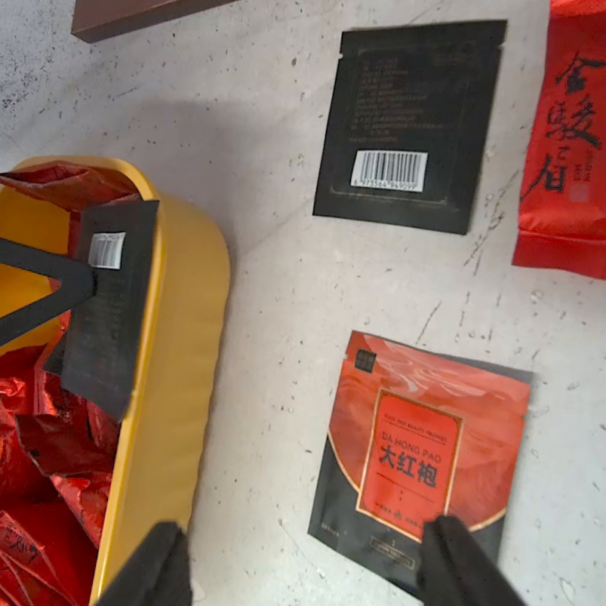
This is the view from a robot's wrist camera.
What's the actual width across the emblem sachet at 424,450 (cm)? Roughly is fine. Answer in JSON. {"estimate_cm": 8}
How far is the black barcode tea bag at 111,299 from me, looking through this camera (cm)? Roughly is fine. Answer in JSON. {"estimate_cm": 23}
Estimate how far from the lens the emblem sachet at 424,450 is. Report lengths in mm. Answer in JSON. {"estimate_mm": 205}
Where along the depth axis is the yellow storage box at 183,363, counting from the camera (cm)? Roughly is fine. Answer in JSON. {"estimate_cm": 24}
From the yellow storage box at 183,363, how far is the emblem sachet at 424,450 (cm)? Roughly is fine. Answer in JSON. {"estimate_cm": 11}
